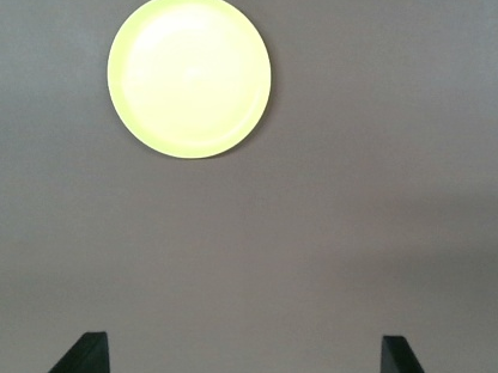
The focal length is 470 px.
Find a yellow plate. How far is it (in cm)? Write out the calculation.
Position in the image: (188, 62)
Endpoints: (108, 74), (269, 74)
Apparent size = 269 - 108 = 161 px
Actual size ≈ 18.2 cm
Distance from the camera = focal length · actual size / apparent size = 470 · 18.2 / 161 = 53.1 cm
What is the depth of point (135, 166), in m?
0.554
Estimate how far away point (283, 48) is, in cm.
53.3
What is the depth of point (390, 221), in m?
0.564
